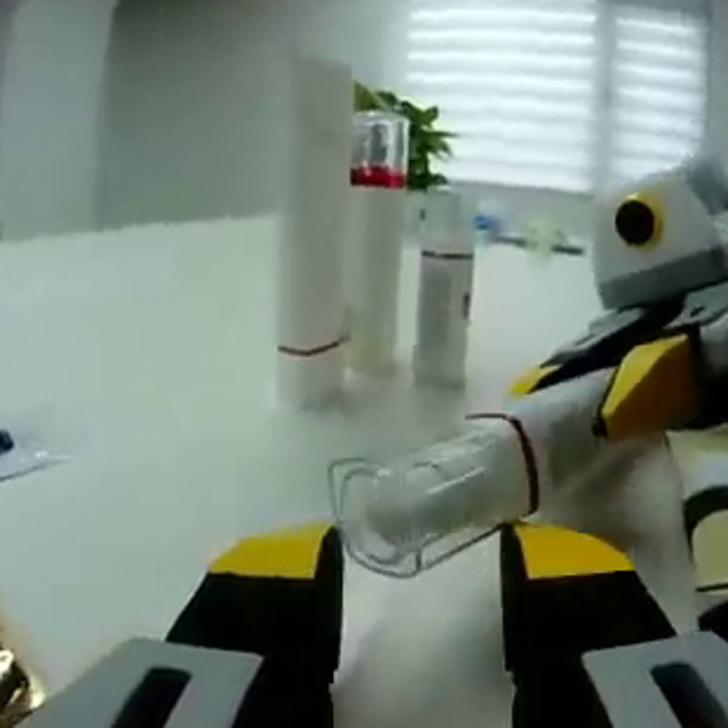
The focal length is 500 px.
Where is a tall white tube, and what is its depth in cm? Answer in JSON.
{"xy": [320, 104], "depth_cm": 23.7}
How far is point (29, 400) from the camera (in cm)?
22.3
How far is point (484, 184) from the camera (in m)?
2.503
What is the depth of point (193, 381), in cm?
28.6
